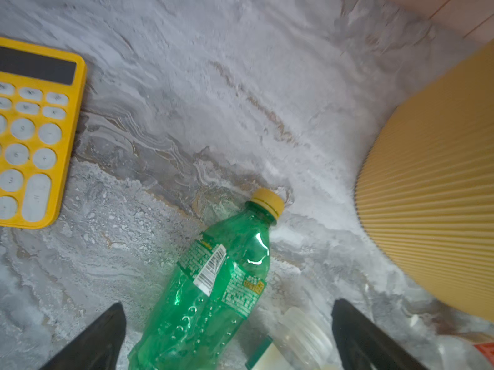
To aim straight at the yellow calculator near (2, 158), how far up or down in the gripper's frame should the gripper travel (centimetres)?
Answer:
up: 3.8
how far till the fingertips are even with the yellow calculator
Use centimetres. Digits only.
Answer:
9.8
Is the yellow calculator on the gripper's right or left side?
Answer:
left
